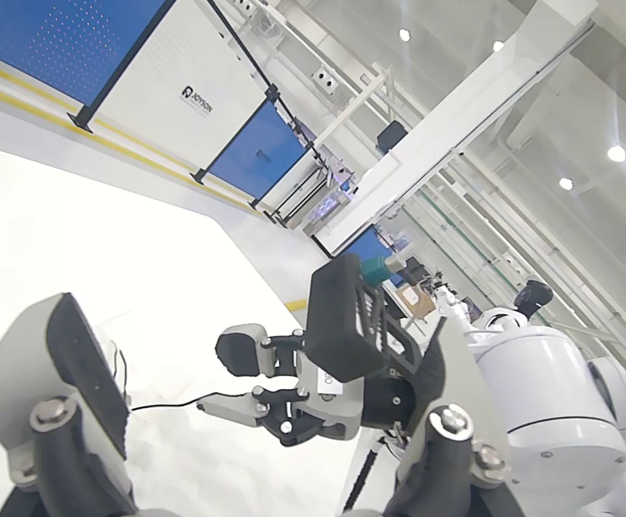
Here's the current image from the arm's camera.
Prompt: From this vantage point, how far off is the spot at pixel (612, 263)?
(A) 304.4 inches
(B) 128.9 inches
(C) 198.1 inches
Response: C

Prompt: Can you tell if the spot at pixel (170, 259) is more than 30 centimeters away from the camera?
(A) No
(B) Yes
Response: B

